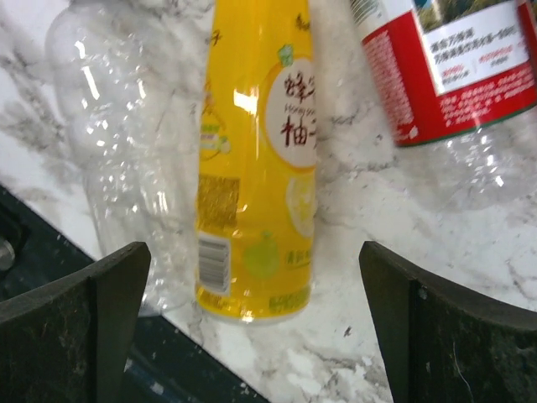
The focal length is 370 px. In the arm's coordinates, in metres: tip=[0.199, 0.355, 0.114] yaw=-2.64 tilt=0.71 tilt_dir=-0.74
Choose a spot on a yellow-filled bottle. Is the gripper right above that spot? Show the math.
Yellow-filled bottle: at (257, 140)
Spot straight below the gripper: (270, 229)
Error right in the picture ≈ -0.006 m
Error up in the picture ≈ 0.042 m
Picture right, in the arm's axes = (cos(yaw), sin(yaw)) = (cos(-2.64), sin(-2.64)) = (-0.877, -0.481)
Picture up, in the arm's axes = (-sin(yaw), cos(yaw)) = (0.481, -0.877)
Move = error right × picture right + error up × picture up = -0.006 × (-0.877, -0.481) + 0.042 × (0.481, -0.877) = (0.025, -0.034) m
Target = tip + move = (0.199, 0.355) + (0.025, -0.034) = (0.224, 0.321) m
Distance to move = √(0.025² + (-0.034)²) = 0.042 m
Lined up (within 0.02 m)? 0.042 ≥ 0.02, so no
